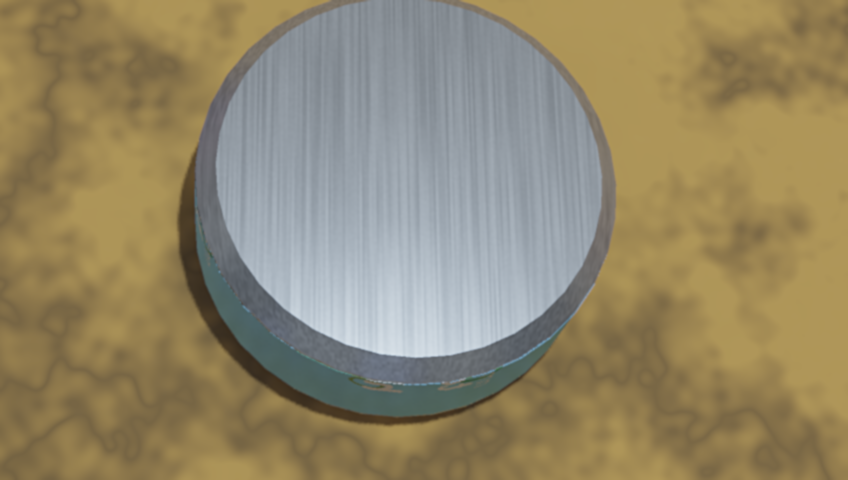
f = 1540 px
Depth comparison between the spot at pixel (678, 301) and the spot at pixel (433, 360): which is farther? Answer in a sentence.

The spot at pixel (678, 301) is the more distant one.

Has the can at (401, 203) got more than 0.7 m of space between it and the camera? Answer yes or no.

no

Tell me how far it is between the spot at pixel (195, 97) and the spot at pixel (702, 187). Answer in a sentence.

It comes to 0.116 m.

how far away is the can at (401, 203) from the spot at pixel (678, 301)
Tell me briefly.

roughly 0.075 m

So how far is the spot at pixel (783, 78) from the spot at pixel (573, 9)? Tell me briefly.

~0.052 m

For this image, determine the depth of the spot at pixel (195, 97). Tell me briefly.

Estimated at 0.342 m.

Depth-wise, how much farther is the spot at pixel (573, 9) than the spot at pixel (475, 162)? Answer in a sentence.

My estimate is 0.056 m.

